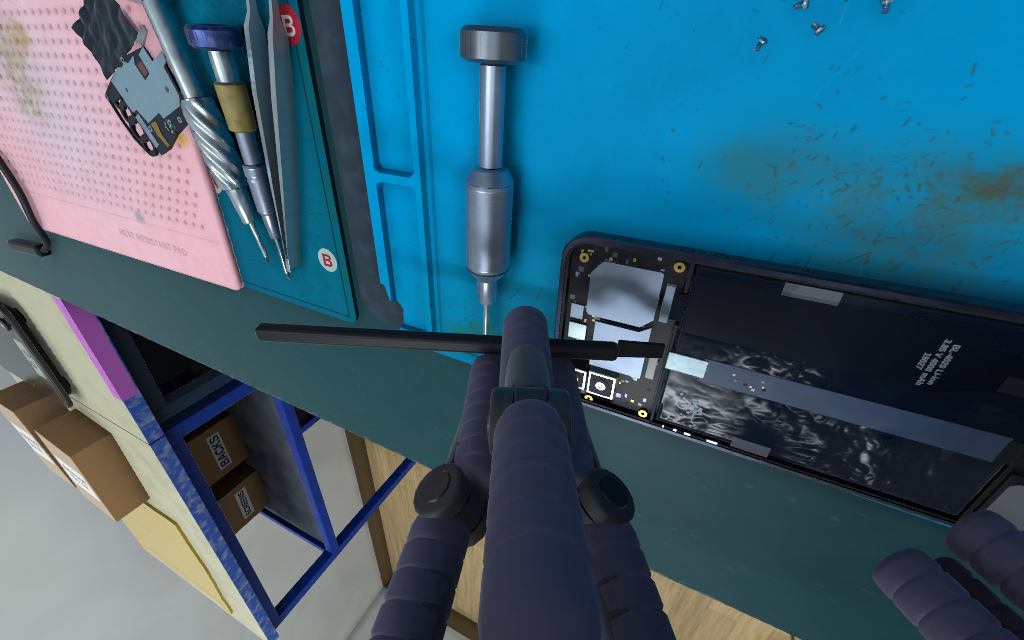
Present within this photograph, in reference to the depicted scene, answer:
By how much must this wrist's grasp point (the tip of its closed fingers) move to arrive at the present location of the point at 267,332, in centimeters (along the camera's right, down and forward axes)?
(-8.4, -1.3, 0.7)

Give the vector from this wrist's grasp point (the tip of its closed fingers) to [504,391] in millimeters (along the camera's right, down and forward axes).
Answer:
(-5, -3, -46)

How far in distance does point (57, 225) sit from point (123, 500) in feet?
1.861

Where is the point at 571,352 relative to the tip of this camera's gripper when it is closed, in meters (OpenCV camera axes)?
(0.015, -0.007, 0.005)

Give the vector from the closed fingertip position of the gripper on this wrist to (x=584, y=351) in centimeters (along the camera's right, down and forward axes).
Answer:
(2.0, -0.7, 0.4)

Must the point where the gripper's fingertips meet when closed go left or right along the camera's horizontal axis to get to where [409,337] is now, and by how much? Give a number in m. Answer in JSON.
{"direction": "left", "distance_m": 0.037}

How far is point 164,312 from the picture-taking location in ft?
1.118

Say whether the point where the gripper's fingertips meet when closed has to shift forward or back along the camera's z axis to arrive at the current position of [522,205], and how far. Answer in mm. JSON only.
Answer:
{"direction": "forward", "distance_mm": 23}

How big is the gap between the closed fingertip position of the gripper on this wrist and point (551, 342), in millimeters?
14

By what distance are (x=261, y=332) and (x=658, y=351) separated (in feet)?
0.427

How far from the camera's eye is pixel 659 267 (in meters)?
0.138

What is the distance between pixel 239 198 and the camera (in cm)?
21.1

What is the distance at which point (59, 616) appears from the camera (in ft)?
3.186

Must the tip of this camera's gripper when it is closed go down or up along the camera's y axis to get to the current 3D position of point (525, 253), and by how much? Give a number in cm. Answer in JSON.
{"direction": "up", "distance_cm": 4.3}

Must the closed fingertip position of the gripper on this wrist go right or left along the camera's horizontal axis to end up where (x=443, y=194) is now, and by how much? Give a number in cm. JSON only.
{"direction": "left", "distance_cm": 3.1}

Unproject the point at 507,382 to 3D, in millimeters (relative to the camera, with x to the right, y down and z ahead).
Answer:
(-1, 14, 96)

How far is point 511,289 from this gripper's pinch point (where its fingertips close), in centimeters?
5.2

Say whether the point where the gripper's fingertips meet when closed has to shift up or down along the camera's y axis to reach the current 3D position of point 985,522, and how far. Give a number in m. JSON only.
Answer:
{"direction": "down", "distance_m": 0.030}

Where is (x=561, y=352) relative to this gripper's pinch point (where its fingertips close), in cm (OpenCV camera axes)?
(1.2, -0.7, 0.5)
